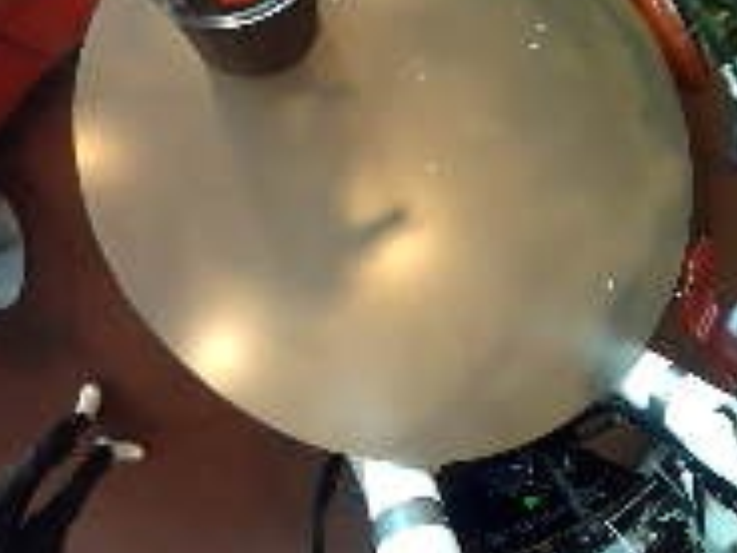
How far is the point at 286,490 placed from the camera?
4.066 ft

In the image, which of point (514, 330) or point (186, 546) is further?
point (186, 546)

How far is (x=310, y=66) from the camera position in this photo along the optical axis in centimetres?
24.1

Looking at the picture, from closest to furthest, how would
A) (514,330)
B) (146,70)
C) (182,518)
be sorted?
1. (146,70)
2. (514,330)
3. (182,518)

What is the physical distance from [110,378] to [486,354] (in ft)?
4.789

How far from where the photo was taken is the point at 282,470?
1.209 meters

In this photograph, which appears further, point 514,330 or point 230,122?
point 514,330

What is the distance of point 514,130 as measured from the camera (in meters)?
0.287

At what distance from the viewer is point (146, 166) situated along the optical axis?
0.743ft

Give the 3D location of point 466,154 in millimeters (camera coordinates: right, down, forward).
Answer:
(98, -118, 283)

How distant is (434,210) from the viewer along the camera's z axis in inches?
11.30

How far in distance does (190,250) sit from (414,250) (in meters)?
0.215

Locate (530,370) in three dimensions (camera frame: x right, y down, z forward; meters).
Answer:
(0.204, 0.112, 0.347)

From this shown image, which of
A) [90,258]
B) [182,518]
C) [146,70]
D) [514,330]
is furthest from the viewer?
[182,518]

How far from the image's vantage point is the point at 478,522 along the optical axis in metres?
0.429

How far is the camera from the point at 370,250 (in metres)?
0.283

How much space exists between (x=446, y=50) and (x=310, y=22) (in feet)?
0.449

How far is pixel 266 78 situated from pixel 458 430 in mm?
439

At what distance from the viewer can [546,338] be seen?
0.342 meters

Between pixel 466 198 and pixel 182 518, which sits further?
pixel 182 518

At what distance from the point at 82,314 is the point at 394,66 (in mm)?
1424

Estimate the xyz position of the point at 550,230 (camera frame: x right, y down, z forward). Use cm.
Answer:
(20.4, -5.2, 31.5)

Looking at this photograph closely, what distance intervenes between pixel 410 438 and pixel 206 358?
25.6 cm
